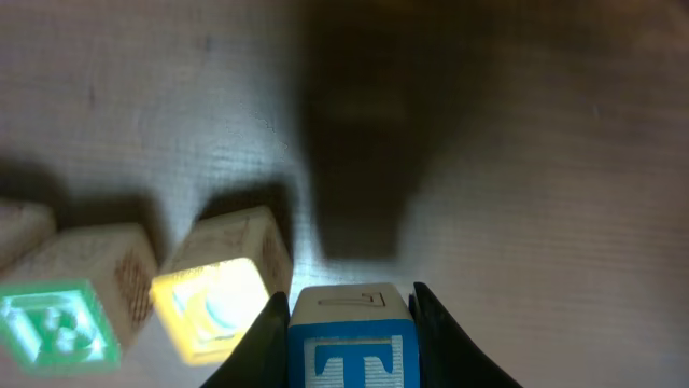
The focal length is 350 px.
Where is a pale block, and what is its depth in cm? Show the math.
Pixel: (352, 346)
Endpoints: (289, 335), (416, 335)
Apparent size = 416 - 289 = 127 px
Real size: about 2.7 cm
Distance from the camera = focal length * real size / apparent size = 350 * 2.7 / 127 = 7.4 cm
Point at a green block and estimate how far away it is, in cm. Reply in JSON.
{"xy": [56, 330], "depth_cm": 9.7}
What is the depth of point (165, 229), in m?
0.119
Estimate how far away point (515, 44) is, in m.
0.099
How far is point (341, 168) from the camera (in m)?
0.112
